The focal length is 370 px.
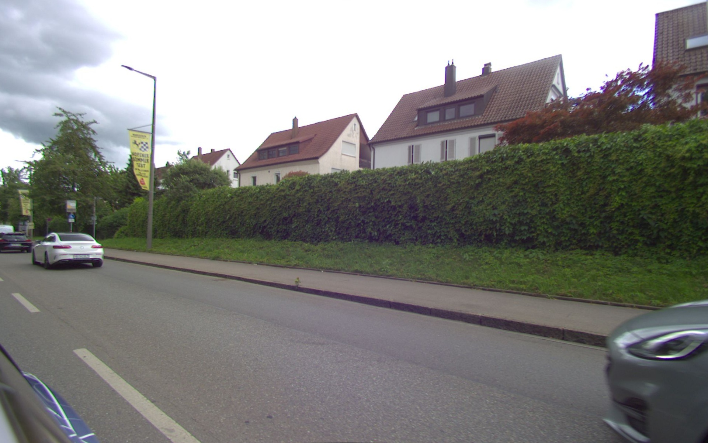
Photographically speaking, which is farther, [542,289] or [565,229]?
[565,229]

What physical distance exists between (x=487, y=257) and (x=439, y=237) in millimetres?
2096

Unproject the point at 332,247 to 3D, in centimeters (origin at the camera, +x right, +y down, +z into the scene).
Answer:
(-64, 104, 1438)

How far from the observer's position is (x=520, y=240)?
10.4 metres

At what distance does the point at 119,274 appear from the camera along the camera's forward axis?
13.1m

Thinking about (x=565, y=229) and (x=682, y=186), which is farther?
(x=565, y=229)

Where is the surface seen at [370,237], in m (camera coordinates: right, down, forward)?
(0.83, 0.66, 14.08)

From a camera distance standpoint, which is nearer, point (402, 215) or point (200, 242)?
point (402, 215)

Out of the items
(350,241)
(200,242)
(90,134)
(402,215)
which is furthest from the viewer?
(90,134)

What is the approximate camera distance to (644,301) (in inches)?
269

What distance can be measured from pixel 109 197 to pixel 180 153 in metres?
23.2

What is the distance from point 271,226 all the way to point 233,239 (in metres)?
3.81

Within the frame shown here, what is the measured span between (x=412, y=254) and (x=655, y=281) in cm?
601

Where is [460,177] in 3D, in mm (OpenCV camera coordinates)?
(3484, -1292, 11508)

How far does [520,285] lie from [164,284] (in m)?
9.42

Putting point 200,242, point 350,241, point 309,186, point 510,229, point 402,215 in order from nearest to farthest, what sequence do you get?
point 510,229 → point 402,215 → point 350,241 → point 309,186 → point 200,242

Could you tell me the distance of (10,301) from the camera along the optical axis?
7.62 m

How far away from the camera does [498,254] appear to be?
10058 millimetres

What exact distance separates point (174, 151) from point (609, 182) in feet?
104

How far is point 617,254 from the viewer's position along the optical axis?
875 centimetres

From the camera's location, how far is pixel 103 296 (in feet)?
27.6

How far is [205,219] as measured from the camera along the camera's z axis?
22.1 m

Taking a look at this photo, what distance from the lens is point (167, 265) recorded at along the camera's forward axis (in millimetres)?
15525
